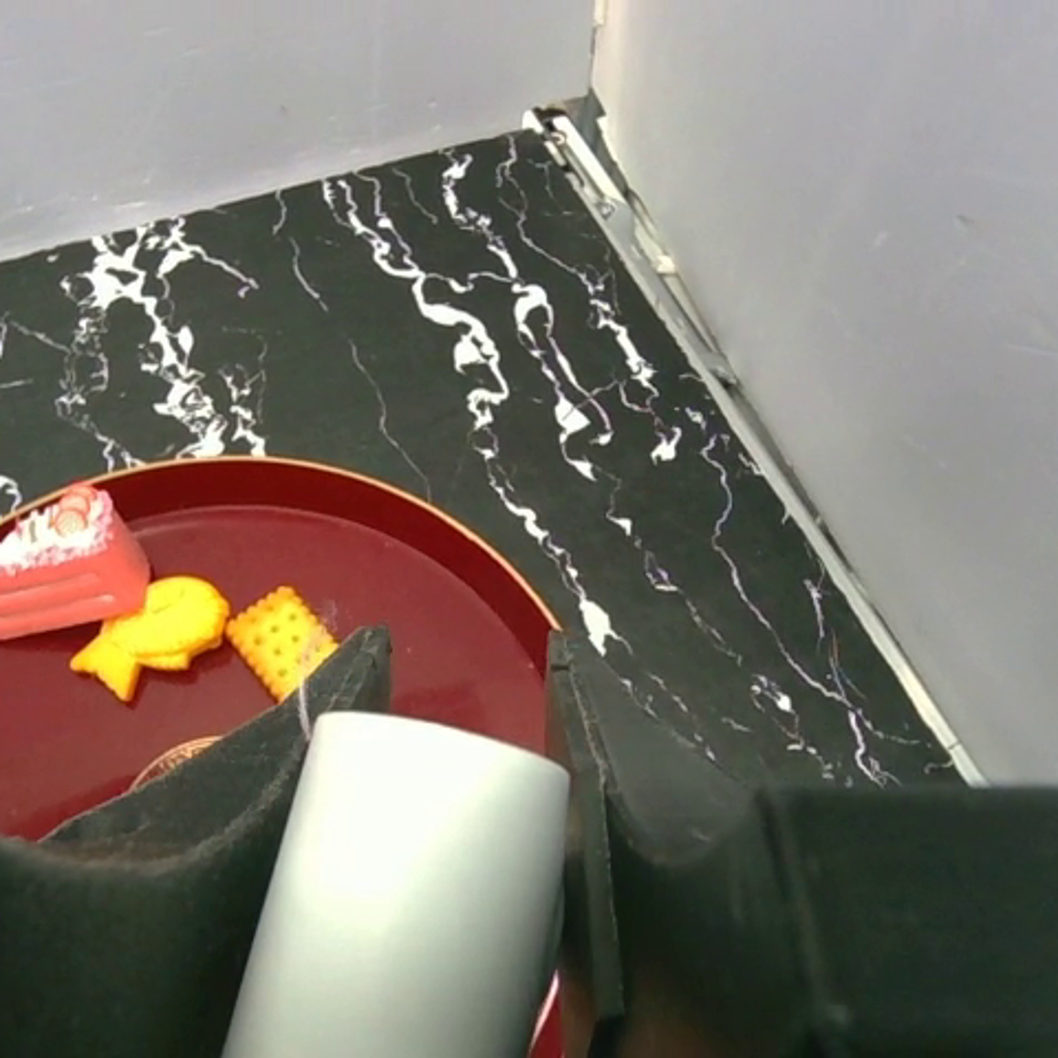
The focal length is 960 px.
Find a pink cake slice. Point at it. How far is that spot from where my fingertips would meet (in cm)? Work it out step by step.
Where the fingertips would meet: pixel (464, 652), depth ≈ 14.9 cm
Pink cake slice: pixel (62, 574), depth ≈ 36.0 cm
Forward = object depth − fingertip depth = 36.0 − 14.9 = 21.1 cm
Right of the fingertips ≈ -16.3 cm
Down from the fingertips ≈ -0.4 cm
Straight-line distance = √(forward² + right² + down²) = √(21.1² + (-16.3)² + (-0.4)²) = 26.7 cm
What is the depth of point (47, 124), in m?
0.455
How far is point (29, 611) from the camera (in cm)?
37.0
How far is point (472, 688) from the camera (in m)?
0.390
